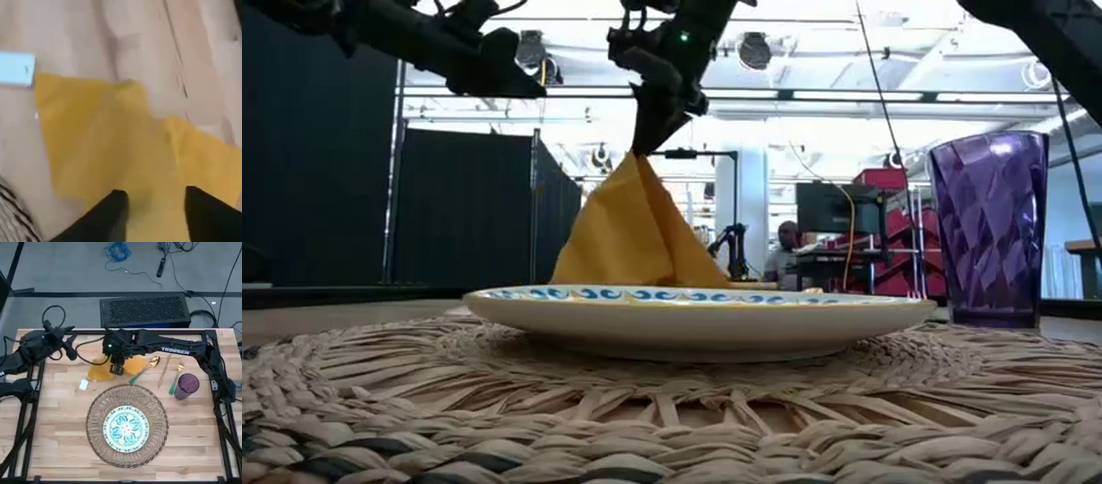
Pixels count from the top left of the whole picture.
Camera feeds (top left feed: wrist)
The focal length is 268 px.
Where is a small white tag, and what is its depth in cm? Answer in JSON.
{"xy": [11, 67], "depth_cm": 28.2}
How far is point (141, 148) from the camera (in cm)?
29.5
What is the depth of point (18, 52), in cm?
28.6
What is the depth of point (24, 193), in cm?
26.7
